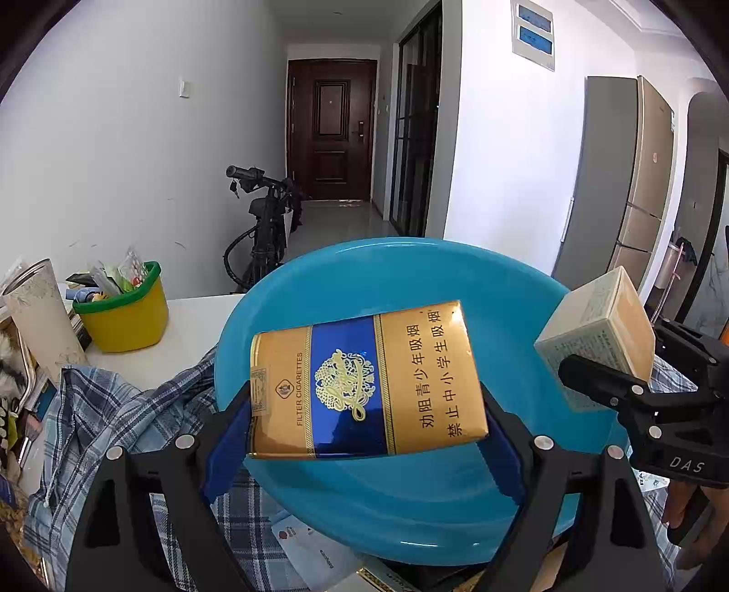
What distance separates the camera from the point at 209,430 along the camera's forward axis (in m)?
0.073

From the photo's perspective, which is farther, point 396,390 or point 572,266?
point 572,266

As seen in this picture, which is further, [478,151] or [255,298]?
[478,151]

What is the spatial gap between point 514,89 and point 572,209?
88.6 centimetres

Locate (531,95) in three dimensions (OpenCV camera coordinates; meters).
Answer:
(0.940, -1.195, 1.020)

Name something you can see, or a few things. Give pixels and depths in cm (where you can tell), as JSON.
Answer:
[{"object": "blue plastic basin", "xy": [410, 510]}, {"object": "white table", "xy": [192, 318], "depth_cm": 35.8}, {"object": "scooter", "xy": [264, 227], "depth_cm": 94.3}, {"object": "blue plaid shirt", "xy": [114, 419]}, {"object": "pale cup", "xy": [41, 318]}]

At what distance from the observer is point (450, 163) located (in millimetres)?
1320

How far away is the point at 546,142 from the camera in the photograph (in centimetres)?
118.4

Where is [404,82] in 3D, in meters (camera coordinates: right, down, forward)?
(0.427, -2.396, 2.237)

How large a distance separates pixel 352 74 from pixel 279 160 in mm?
1665

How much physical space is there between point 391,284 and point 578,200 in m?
1.833

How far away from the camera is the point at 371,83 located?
9.694ft

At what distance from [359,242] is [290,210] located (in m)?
2.454

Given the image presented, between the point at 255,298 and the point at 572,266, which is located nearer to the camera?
the point at 255,298

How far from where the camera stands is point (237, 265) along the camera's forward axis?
1.736m

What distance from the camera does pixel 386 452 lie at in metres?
0.082

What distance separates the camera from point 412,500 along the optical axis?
17.5 cm

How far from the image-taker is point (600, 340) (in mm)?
99
